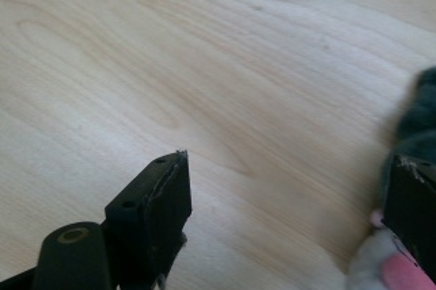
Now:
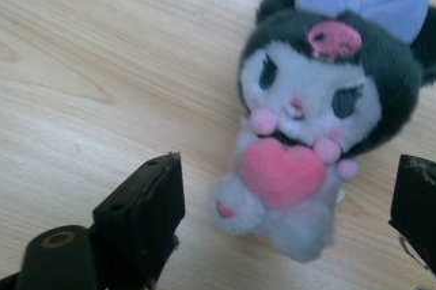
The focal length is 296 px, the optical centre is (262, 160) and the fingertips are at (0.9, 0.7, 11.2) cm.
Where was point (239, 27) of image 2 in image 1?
[374, 124]
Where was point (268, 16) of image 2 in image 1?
[415, 131]
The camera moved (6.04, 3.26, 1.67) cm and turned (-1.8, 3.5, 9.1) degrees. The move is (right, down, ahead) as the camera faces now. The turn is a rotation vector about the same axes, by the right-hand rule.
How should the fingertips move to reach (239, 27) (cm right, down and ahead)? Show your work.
Match in image 1: (374, 124)
Lens distortion: small
Corrected for the turn = (374, 124) rotated by (1.8, -3.5, -9.1) degrees = (347, 100)
Parallax in x = 347 - 239 = 108 px
Pixels from centre = 347 - 262 = 85 px
Depth = (focal length * move right - pixels from centre * move ahead) / parallax = (296 * 6.04 - 85 * 1.67) / 108 = (1787.84 - 141.95) / 108 = 1645.89 / 108 = 15.2 cm
Right of the camera = (x - centre x) * depth / focal length = (239 - 262) * 15.2 / 296 = -1.2 cm
Down from the camera = (y - centre y) * depth / focal length = (27 - 160) * 15.2 / 296 = -6.8 cm
Offset = (right, down, depth) - fingertips = (-1.2, -6.8, 15.2) - (0.9, 0.7, 11.2) = (-2.1, -7.5, 4.0) cm
Is that point where the fingertips would close? no
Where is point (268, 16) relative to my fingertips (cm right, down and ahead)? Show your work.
Match in image 1: (415, 131)
Lens distortion: small
Corrected for the turn = (415, 131) rotated by (1.8, -3.5, -9.1) degrees = (386, 101)
Parallax in x = 386 - 268 = 118 px
Pixels from centre = 386 - 262 = 124 px
Depth = (focal length * move right - pixels from centre * move ahead) / parallax = (296 * 6.04 - 124 * 1.67) / 118 = (1787.84 - 207.08) / 118 = 1580.76 / 118 = 13.4 cm
Right of the camera = (x - centre x) * depth / focal length = (268 - 262) * 13.4 / 296 = 0.3 cm
Down from the camera = (y - centre y) * depth / focal length = (16 - 160) * 13.4 / 296 = -6.5 cm
Offset = (right, down, depth) - fingertips = (0.3, -6.5, 13.4) - (0.9, 0.7, 11.2) = (-0.6, -7.2, 2.2) cm
Is that point where the fingertips would close? no
